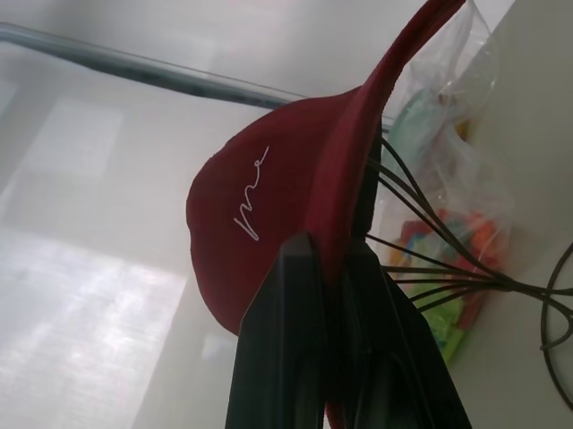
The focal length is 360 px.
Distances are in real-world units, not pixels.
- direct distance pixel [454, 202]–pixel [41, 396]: 79 cm
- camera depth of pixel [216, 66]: 85 cm
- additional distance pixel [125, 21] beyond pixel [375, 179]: 67 cm
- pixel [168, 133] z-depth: 81 cm
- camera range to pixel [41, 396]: 64 cm
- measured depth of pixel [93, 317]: 69 cm
